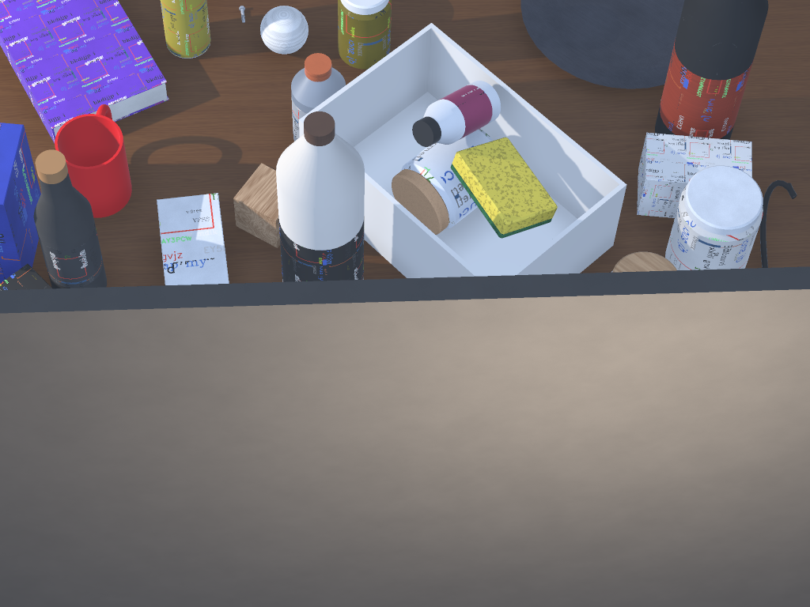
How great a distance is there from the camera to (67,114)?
2.123 meters

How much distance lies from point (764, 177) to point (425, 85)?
40.6 cm

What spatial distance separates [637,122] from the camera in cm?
218.0

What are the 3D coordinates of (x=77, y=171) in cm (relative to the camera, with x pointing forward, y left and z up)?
(201.6, 35.4, 14.3)

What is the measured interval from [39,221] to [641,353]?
0.724 meters

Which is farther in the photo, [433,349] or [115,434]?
[115,434]

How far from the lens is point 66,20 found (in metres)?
2.193

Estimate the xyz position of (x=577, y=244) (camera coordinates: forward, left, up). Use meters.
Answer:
(2.002, -0.186, 0.063)

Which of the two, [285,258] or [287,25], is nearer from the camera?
[285,258]

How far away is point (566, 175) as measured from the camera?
206.2 cm

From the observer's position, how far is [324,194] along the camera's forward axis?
1821mm

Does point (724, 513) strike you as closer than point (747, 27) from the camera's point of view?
Yes

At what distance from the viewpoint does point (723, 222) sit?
195.1 cm

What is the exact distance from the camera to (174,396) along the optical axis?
1497mm

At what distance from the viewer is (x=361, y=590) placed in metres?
1.866

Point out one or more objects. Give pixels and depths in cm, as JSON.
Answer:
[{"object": "bottle", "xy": [321, 205], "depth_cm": 182.6}, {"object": "block", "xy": [259, 205], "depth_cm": 203.9}]

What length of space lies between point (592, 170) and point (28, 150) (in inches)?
23.80

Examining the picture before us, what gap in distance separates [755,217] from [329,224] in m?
0.455
